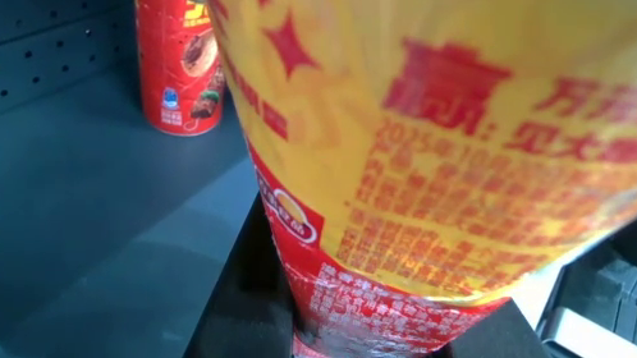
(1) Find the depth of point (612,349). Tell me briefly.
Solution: The z-distance from the camera to point (612,349) is 35.1 cm.
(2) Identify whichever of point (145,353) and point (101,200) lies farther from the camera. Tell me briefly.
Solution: Of point (145,353) and point (101,200), the camera is farther from point (101,200).
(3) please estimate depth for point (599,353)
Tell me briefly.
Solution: Point (599,353) has a depth from the camera of 34.7 cm.
